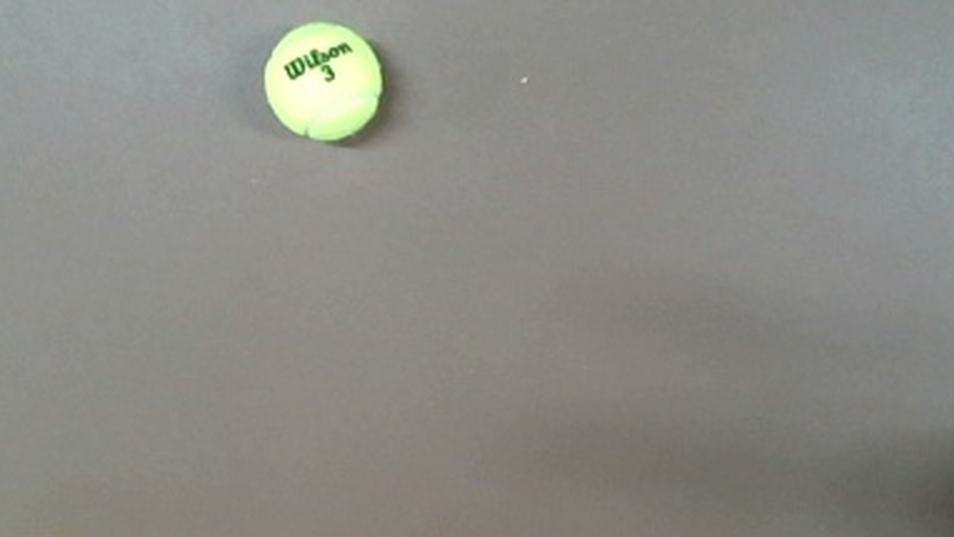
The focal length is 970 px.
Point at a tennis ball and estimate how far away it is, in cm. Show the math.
Position in the image: (320, 73)
Edges: (323, 23), (323, 141)
Size in the image = 141 - 23 = 118 px
Real size ~ 6.7 cm
Distance from the camera = focal length * real size / size in the image = 970 * 6.7 / 118 = 55.1 cm
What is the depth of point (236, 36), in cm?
60.9
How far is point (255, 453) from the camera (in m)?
0.654
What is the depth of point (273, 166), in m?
0.622
